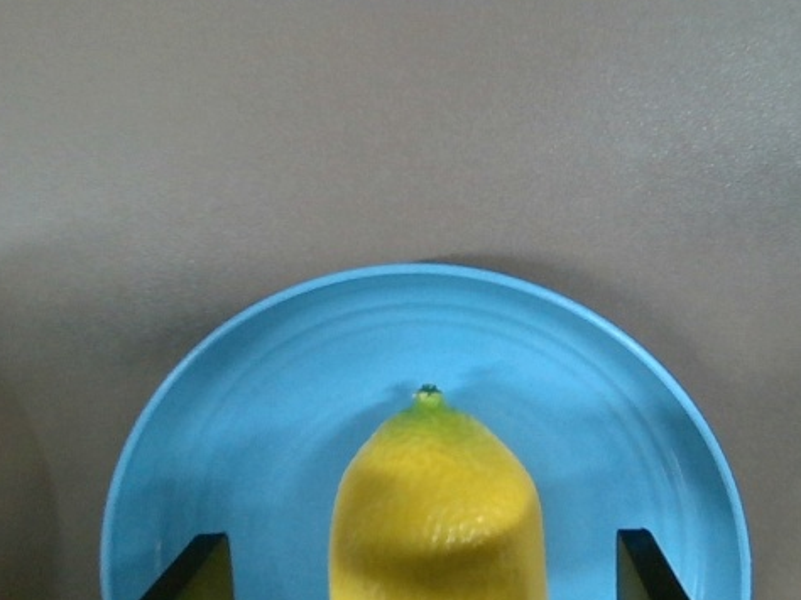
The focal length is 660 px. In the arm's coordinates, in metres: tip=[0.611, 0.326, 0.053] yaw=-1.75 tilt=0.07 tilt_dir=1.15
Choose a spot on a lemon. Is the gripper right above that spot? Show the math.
Lemon: at (435, 558)
Spot straight below the gripper: (425, 539)
Offset right in the image ≈ 0.003 m
Offset up in the image ≈ 0.000 m
Image right, in the arm's axes = (cos(yaw), sin(yaw)) = (cos(-1.75), sin(-1.75)) = (-0.178, -0.984)
Image up, in the arm's axes = (-sin(yaw), cos(yaw)) = (0.984, -0.178)
Move = offset right × image right + offset up × image up = 0.003 × (-0.178, -0.984) + 0.000 × (0.984, -0.178) = (-0.001, -0.003) m
New position = tip + move = (0.611, 0.326) + (-0.001, -0.003) = (0.610, 0.323) m
Distance to move = √((-0.001)² + (-0.003)²) = 0.003 m
Lined up (within 0.02 m)? 0.003 < 0.02, so yes
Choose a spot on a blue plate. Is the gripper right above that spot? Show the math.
Blue plate: at (230, 420)
Spot straight below the gripper: (425, 539)
Offset right in the image ≈ -0.067 m
Offset up in the image ≈ 0.019 m
Image right, in the arm's axes = (cos(yaw), sin(yaw)) = (cos(-1.75), sin(-1.75)) = (-0.178, -0.984)
Image up, in the arm's axes = (-sin(yaw), cos(yaw)) = (0.984, -0.178)
Move = offset right × image right + offset up × image up = -0.067 × (-0.178, -0.984) + 0.019 × (0.984, -0.178) = (0.031, 0.063) m
New position = tip + move = (0.611, 0.326) + (0.031, 0.063) = (0.642, 0.389) m
Distance to move = √(0.031² + 0.063²) = 0.070 m
Lined up (within 0.02 m)? 0.070 ≥ 0.02, so no
